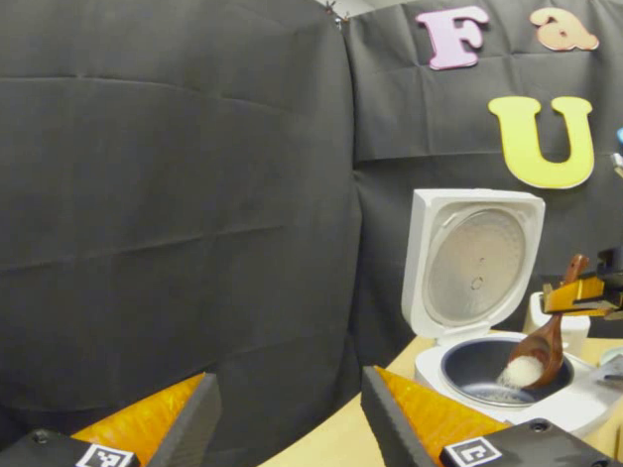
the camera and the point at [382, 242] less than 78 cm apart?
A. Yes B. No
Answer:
B. No
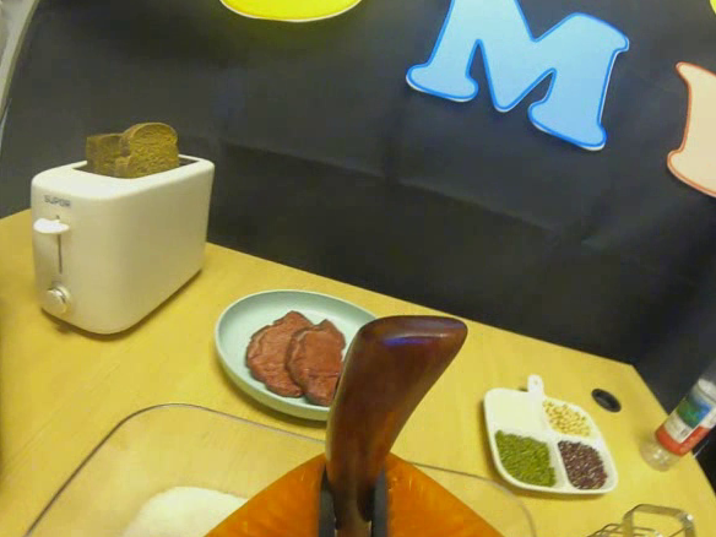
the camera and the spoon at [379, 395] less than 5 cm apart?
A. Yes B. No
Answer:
B. No
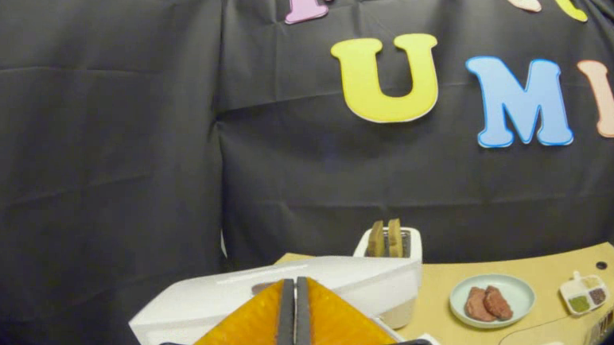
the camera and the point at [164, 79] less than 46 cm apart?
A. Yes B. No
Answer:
B. No
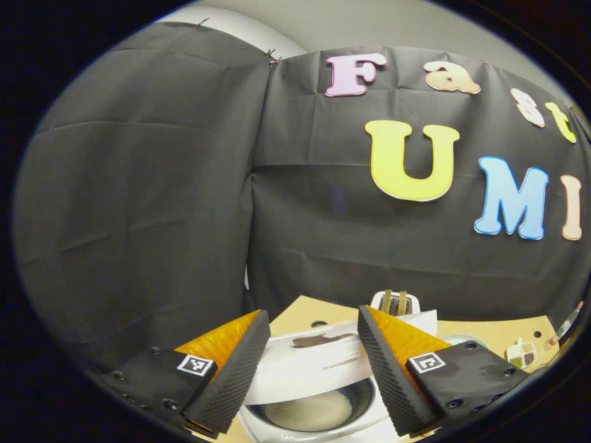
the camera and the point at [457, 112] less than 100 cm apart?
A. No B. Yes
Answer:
B. Yes
